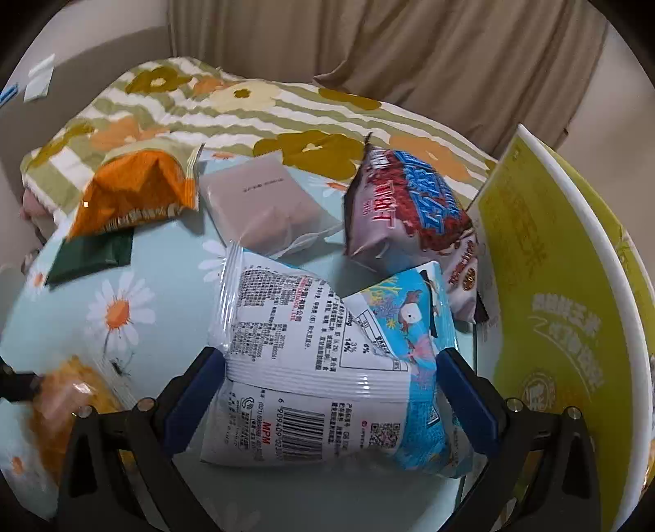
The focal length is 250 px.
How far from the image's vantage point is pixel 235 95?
26.90 inches

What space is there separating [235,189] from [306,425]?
13.3 cm

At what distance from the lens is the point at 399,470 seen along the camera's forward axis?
0.095 meters

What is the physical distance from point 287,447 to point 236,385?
3.1cm

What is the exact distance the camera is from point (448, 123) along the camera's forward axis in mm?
936

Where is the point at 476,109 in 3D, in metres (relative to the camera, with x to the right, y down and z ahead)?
(0.696, -0.792, 0.829)

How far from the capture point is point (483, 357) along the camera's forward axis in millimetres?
130

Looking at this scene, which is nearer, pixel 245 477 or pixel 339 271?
pixel 245 477

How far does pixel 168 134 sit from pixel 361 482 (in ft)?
2.636

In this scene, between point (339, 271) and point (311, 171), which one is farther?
point (311, 171)

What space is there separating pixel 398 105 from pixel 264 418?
51.47 inches

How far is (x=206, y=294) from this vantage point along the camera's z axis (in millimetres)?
130

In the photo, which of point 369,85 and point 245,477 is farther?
point 369,85

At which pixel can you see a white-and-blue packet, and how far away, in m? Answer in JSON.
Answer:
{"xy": [323, 359], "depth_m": 0.086}

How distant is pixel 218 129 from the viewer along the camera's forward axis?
1.811 ft

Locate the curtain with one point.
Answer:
(409, 49)

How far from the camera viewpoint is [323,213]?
0.151 meters

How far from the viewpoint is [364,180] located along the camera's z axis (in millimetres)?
120

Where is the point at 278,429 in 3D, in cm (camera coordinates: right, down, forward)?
(-1.9, 5.6, 7.9)

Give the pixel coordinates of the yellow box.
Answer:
(552, 311)
